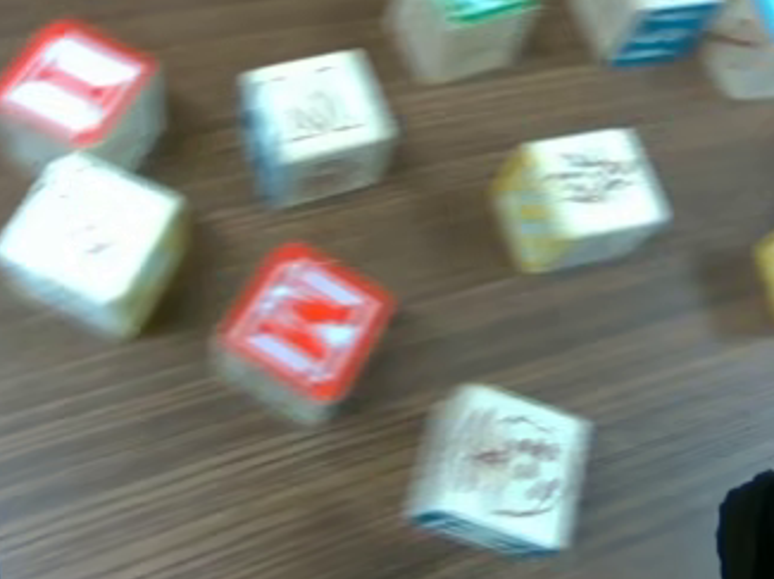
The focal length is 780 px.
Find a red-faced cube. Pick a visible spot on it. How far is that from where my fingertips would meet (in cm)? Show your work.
Where the fingertips would meet: pixel (365, 514), depth ≈ 9.5 cm
Red-faced cube: pixel (303, 325), depth ≈ 18.0 cm
Ahead = object depth - fingertip depth = 18.0 - 9.5 = 8.5 cm
Right of the fingertips ≈ -1.5 cm
Down from the fingertips ≈ -1.4 cm
Straight-line distance = sqrt(ahead^2 + right^2 + down^2) = sqrt(8.5^2 + (-1.5)^2 + (-1.4)^2) = 8.7 cm
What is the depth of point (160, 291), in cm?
20.6
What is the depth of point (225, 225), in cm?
21.8
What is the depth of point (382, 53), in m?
0.25
